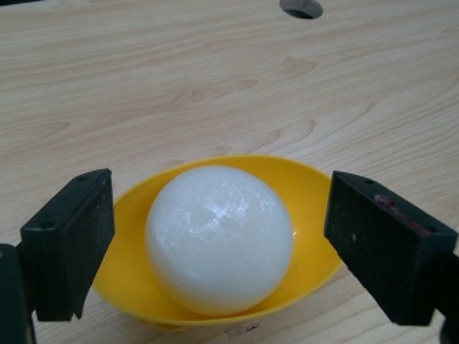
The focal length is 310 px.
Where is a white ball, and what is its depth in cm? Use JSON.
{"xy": [220, 228], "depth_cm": 13.0}
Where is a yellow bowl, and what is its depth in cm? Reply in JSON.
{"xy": [126, 285], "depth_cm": 14.1}
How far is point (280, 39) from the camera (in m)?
0.312
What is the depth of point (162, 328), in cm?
16.6
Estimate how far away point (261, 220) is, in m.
0.133
